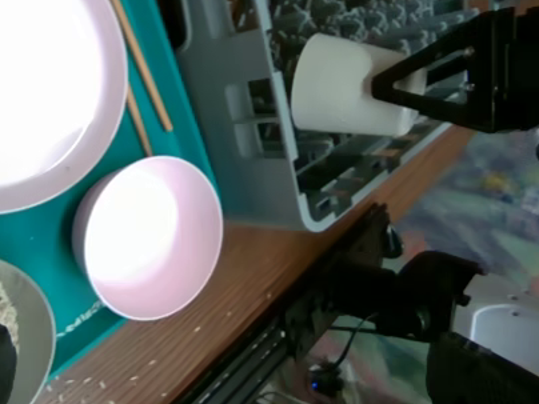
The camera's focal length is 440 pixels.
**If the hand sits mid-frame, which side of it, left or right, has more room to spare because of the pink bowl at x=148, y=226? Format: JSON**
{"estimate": "right"}

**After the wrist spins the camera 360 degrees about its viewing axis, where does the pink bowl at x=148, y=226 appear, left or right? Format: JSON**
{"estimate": "left"}

